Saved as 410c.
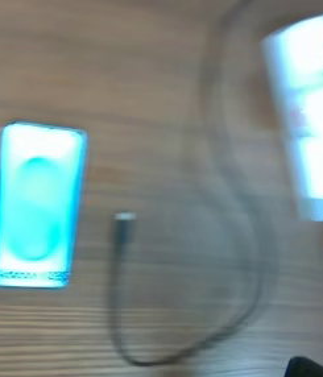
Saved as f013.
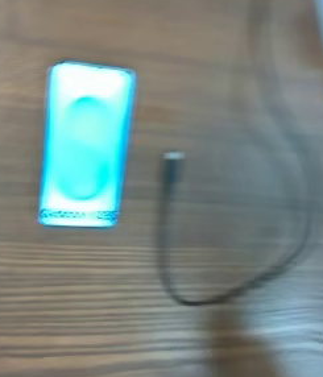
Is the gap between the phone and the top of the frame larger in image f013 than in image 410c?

no

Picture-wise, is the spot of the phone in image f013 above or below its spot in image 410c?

above

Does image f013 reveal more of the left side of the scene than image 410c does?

yes

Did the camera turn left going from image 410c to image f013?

yes

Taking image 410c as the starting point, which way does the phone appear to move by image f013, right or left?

right

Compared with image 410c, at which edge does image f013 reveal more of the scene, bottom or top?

bottom

